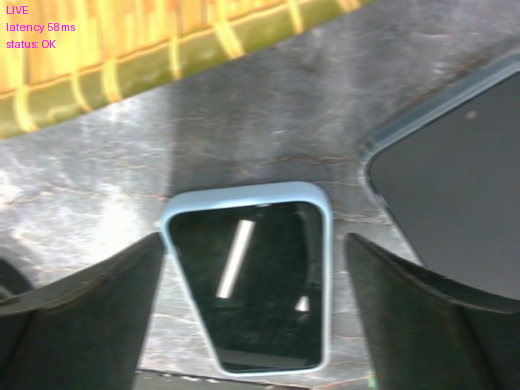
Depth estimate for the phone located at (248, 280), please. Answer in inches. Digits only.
6.4

